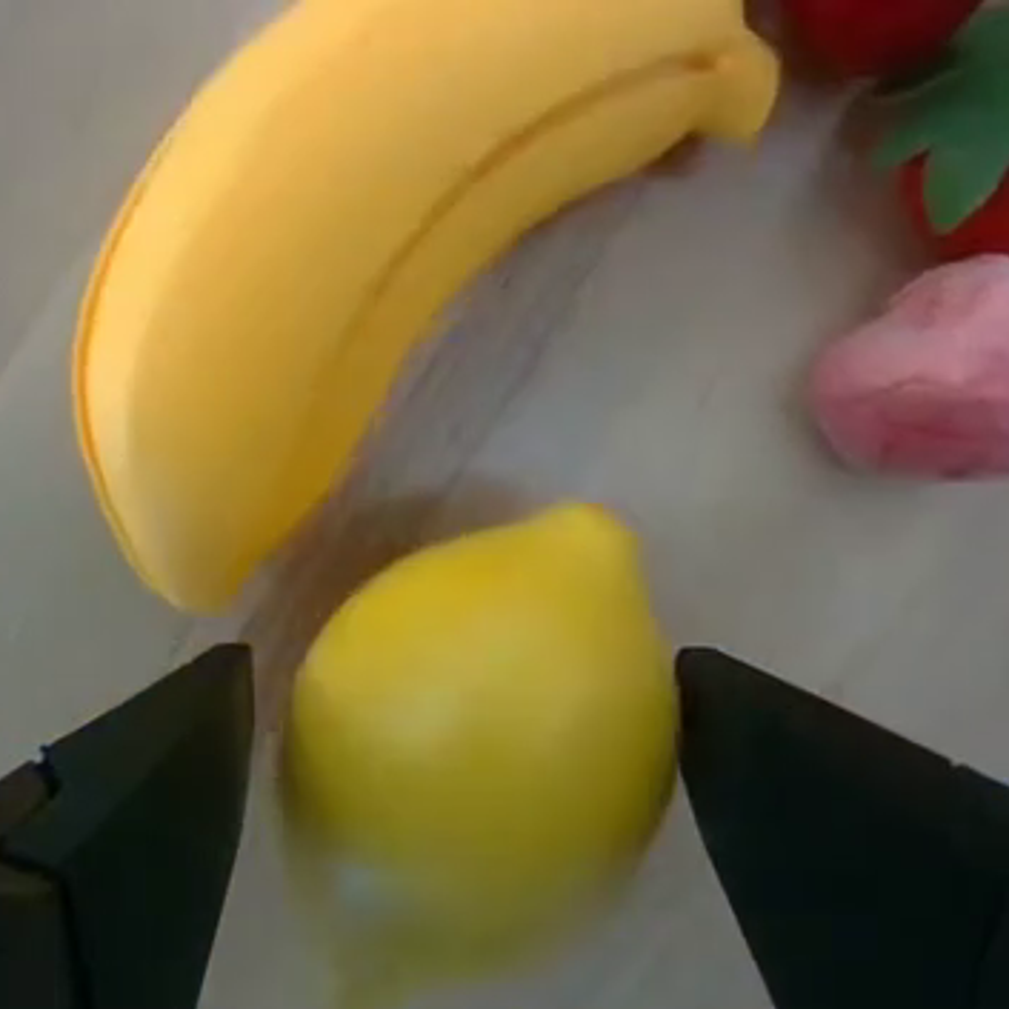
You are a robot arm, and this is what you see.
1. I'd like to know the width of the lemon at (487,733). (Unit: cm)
Roughly 4.4 centimetres.
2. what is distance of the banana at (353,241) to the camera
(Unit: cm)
9.2 centimetres from the camera.
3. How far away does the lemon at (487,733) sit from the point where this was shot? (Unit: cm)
Its depth is about 9.3 centimetres.
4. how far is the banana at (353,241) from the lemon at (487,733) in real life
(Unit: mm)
I'd say 51 millimetres.
